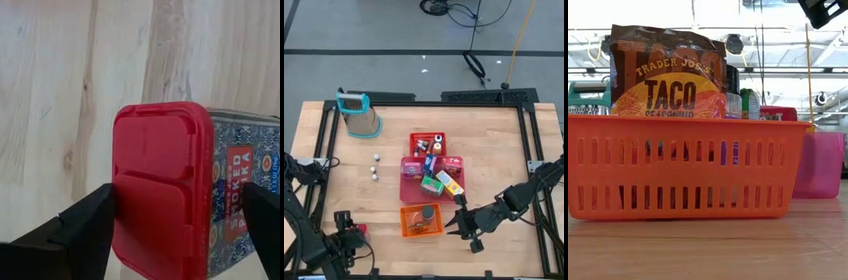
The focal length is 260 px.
**Question:** Robot, how far are your fingertips from the red-lidded spice tin near (198,204) in cm? Number only.
**Answer:** 2.9

